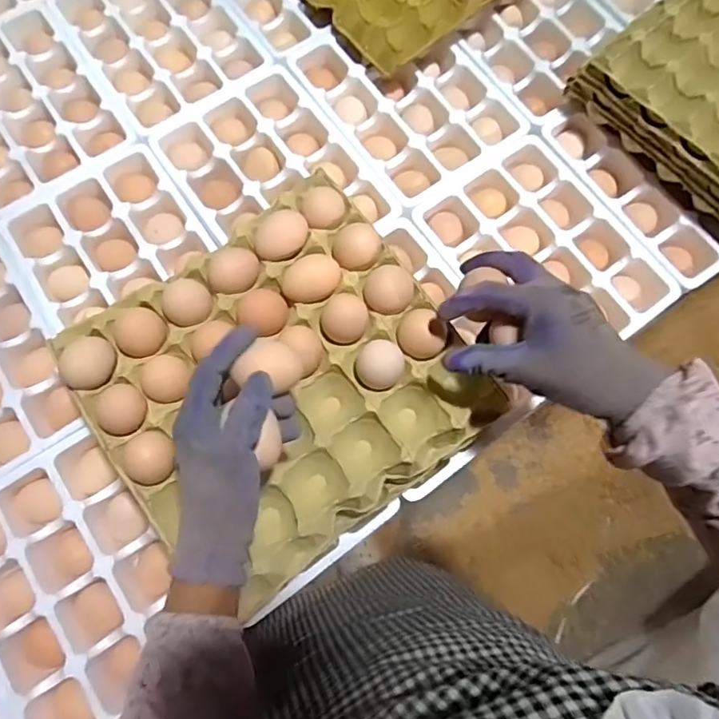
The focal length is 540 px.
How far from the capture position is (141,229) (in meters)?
0.55

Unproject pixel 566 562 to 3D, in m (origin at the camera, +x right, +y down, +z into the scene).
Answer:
(0.498, 0.492, 1.378)

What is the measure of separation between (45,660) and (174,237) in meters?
0.42

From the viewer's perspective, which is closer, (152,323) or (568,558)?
(152,323)

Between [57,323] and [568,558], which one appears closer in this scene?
[57,323]

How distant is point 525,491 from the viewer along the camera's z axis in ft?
4.59

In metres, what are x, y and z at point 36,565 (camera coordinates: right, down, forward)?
(-0.297, 0.187, 0.476)

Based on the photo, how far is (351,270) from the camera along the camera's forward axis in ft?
1.55

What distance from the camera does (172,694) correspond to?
0.30m

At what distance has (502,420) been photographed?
21.48 inches

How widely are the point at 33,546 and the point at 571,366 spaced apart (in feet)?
1.60

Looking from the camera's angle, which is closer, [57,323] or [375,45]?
[57,323]

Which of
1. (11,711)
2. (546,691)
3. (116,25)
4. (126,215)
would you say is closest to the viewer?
(546,691)

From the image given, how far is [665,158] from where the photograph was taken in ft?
1.91

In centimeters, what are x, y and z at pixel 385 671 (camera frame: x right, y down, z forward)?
(1.6, 22.0, 39.2)

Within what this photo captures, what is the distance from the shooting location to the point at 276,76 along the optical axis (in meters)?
0.61

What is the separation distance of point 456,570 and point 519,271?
1.08 metres

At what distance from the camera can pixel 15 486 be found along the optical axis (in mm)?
504

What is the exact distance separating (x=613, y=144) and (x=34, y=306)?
64.6cm

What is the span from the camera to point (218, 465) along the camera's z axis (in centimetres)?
32.5

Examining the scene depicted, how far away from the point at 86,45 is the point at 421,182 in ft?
1.40

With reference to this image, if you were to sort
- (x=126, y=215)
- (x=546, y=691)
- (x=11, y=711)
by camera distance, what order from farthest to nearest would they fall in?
(x=126, y=215), (x=11, y=711), (x=546, y=691)

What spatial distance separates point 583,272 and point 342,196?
28.2 cm
